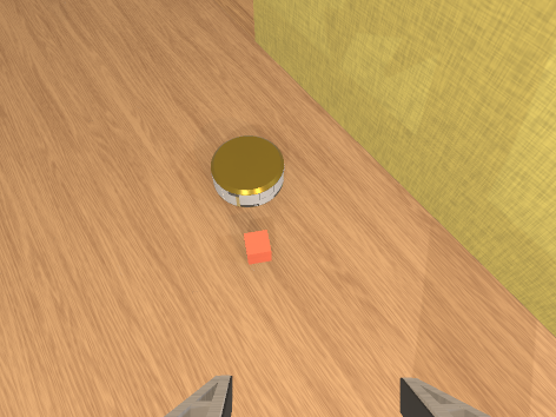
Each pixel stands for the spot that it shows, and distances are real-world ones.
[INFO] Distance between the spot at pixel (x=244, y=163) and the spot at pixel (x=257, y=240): 9.6 centimeters
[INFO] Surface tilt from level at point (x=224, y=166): 0°
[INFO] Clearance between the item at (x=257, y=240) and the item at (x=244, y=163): 4.3 centimeters
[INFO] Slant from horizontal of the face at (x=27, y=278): 0°
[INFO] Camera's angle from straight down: 30°
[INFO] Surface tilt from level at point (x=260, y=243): 0°
